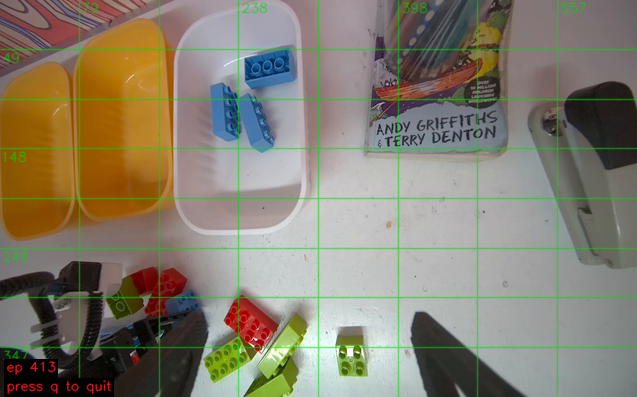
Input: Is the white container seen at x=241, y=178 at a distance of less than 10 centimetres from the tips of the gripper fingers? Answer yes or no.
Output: no
